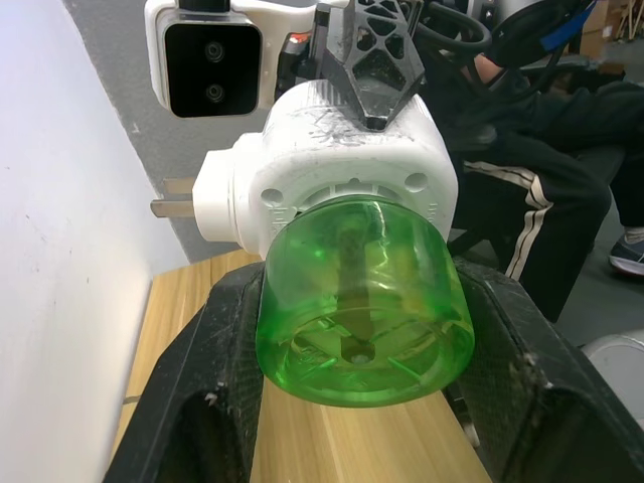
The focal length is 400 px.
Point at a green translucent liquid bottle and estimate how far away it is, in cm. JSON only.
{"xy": [365, 326], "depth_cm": 7.2}
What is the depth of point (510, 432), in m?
0.065
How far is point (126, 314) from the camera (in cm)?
45.3
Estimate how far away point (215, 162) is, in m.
0.121
